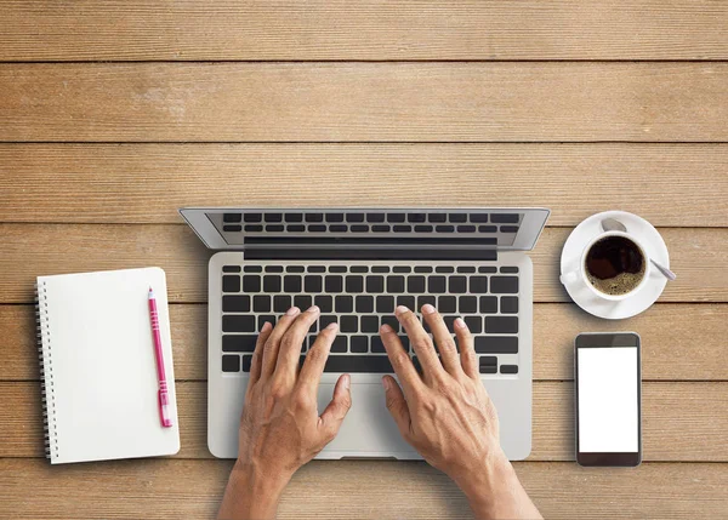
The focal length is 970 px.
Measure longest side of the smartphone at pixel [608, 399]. 12.5 centimetres
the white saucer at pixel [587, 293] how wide 10.3 centimetres
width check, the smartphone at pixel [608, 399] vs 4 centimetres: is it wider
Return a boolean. true
